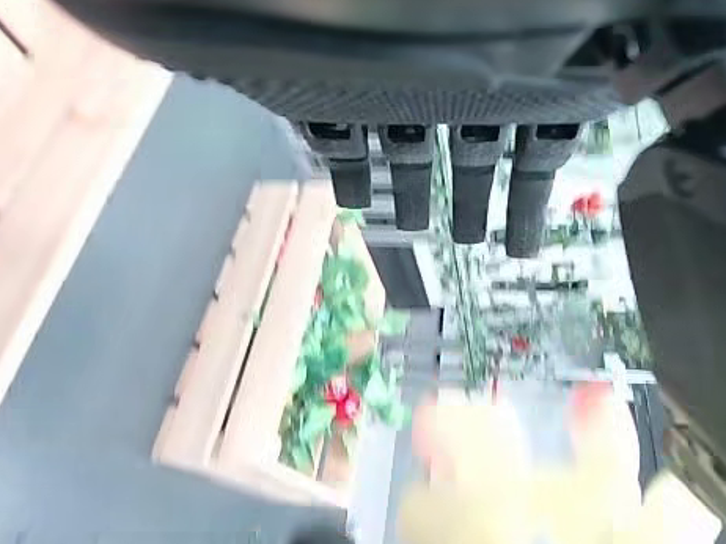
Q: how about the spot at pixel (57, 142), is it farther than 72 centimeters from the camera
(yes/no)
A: no
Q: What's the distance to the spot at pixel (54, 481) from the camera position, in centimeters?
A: 47 centimeters or so.
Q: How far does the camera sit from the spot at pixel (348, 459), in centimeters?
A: It's 83 centimeters away.
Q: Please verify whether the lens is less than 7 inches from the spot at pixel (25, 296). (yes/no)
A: no
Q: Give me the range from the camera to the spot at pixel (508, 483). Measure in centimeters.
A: Roughly 15 centimeters.
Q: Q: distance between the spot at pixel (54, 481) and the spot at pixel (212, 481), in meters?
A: ~0.26 meters
